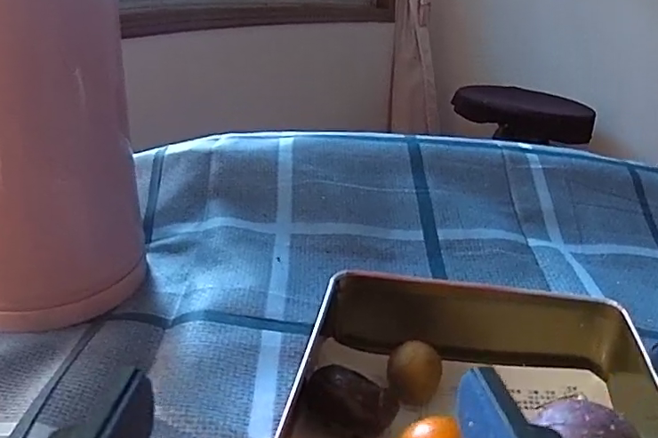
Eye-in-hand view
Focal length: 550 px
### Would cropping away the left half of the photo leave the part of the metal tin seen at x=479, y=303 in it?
yes

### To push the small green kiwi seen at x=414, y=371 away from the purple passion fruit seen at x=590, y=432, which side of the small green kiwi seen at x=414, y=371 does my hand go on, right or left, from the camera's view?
right

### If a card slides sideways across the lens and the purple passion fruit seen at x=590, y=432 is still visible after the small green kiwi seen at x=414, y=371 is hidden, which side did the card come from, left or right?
left

